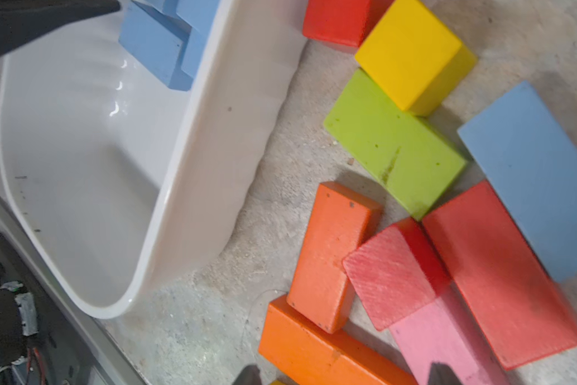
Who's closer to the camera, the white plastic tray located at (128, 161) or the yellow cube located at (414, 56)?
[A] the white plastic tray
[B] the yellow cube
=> B
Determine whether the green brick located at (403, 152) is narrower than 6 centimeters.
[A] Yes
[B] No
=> A
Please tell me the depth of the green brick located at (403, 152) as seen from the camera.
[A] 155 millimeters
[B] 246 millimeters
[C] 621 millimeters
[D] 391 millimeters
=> A
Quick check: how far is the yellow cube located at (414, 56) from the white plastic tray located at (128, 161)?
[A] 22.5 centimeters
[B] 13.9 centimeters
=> A
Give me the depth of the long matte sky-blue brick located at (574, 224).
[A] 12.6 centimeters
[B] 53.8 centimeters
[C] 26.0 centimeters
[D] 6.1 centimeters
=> A
